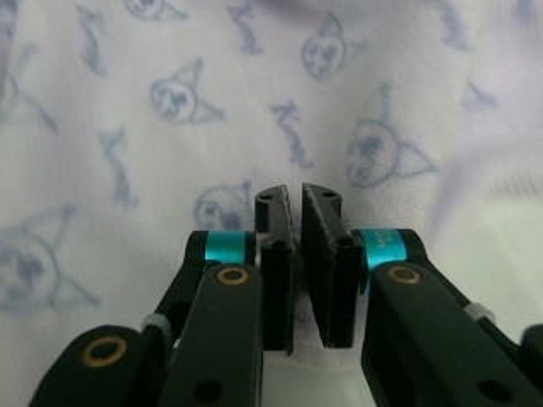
[INFO] farther one between the spot at <353, 239> and the spot at <24, 190>: The spot at <24, 190>.
[INFO] closer to camera (the spot at <124, 31> vs the spot at <389, 211>): The spot at <389, 211>.
[INFO] the spot at <90, 195> camera depth: 0.14 metres.
[INFO] the spot at <333, 375> depth: 0.12 metres.
[INFO] viewer distance to the spot at <501, 158>: 0.15 metres.
